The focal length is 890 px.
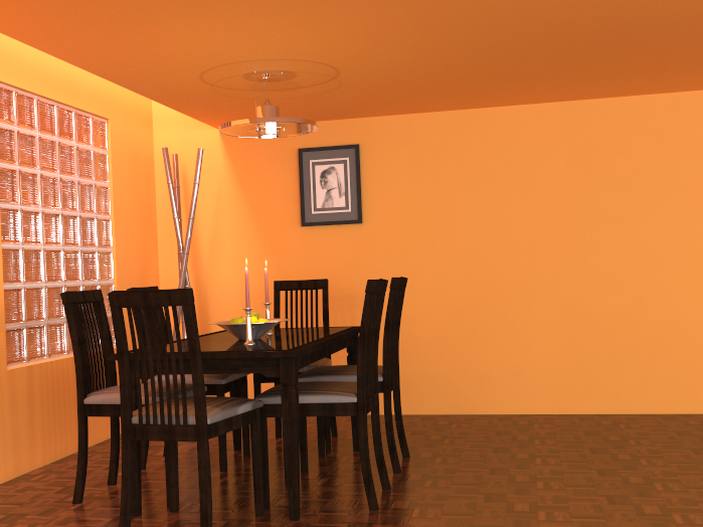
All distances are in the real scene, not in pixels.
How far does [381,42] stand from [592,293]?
2.12 m

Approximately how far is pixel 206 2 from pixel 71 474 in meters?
2.13

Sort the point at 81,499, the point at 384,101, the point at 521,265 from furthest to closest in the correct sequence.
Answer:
1. the point at 521,265
2. the point at 384,101
3. the point at 81,499

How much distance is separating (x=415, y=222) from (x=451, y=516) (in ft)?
7.82

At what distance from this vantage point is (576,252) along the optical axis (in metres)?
4.93

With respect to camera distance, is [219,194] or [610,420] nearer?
[610,420]

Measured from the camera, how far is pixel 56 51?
338 centimetres

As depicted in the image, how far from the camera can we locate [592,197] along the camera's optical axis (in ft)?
16.1

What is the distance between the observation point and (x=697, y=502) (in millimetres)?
3065

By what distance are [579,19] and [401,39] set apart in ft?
2.15

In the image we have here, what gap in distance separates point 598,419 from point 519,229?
1.11 m

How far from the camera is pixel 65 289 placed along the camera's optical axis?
14.1ft

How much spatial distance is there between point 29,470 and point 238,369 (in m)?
1.46

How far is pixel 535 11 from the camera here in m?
3.17

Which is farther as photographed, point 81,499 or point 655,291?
point 655,291

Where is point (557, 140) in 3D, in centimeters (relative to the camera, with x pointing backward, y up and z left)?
(-496, 67, -113)

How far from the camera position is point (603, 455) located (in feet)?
12.7

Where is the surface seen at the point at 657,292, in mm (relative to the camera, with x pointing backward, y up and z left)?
(-4858, -155, -1638)

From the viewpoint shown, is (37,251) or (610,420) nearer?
(37,251)

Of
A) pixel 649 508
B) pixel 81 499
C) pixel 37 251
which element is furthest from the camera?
pixel 37 251

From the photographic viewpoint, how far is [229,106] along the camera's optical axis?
15.1 feet

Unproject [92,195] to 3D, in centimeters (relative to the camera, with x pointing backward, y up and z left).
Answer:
(-463, 36, 136)

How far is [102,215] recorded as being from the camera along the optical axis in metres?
4.74
